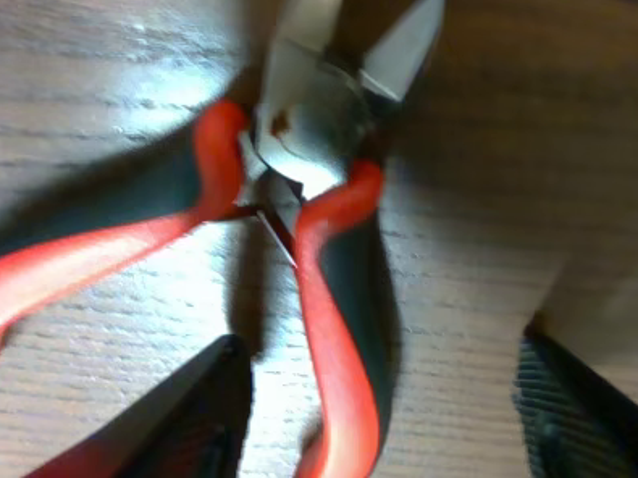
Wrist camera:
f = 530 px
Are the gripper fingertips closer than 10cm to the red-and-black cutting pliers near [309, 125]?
yes

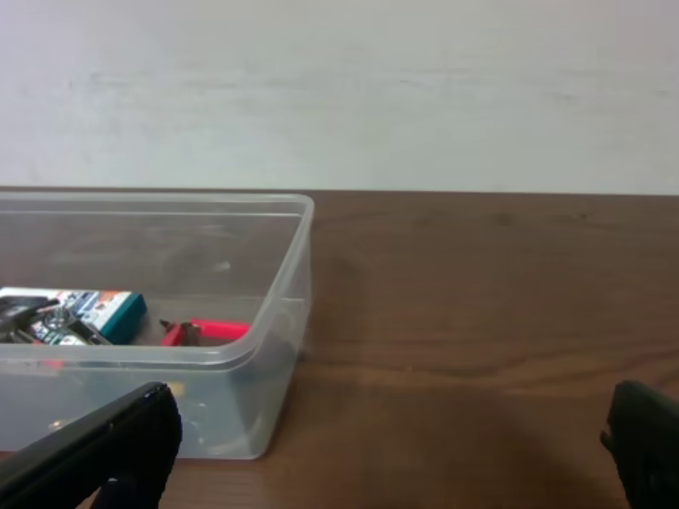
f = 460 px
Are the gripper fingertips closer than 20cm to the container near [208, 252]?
no

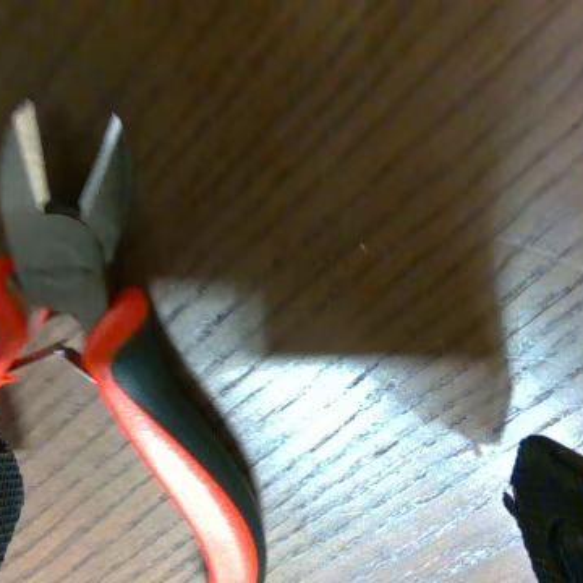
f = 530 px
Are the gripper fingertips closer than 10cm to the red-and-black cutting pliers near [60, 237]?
yes

